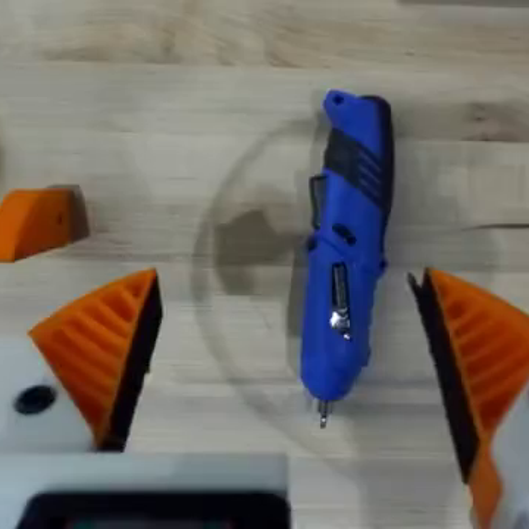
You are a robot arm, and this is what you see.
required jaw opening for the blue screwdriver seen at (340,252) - 51 mm
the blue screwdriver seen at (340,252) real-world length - 197 mm
